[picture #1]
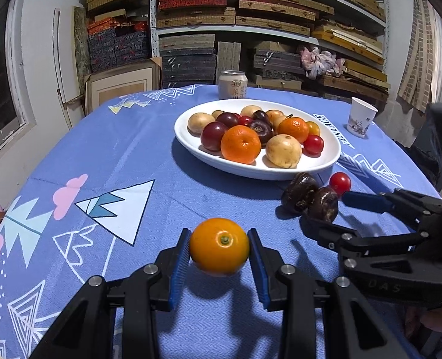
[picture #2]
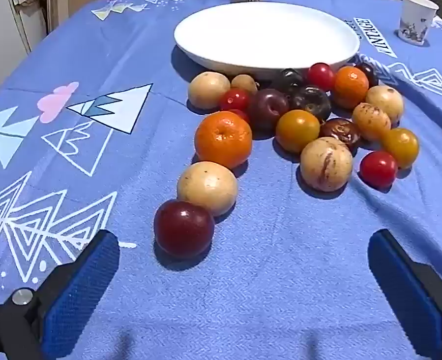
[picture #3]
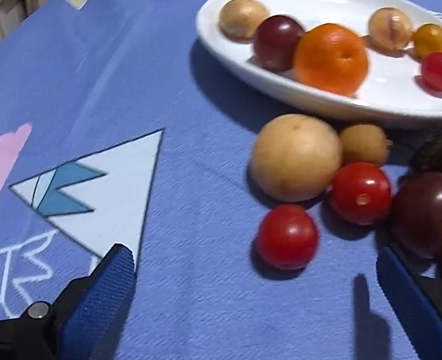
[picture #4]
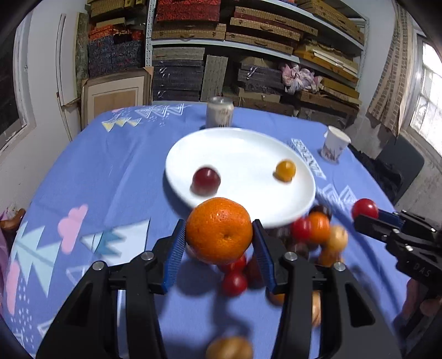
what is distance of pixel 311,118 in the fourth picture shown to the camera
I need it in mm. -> around 1233 mm
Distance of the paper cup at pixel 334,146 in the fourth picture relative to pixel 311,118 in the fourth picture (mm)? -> around 1103 mm
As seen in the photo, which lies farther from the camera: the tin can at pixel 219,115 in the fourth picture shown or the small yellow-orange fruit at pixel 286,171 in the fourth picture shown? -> the tin can
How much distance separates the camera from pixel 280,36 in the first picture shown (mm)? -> around 969 mm
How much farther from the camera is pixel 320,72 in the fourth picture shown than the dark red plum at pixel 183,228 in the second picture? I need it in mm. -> 871 mm
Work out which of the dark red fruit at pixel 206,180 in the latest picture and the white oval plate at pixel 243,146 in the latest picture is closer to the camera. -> the dark red fruit
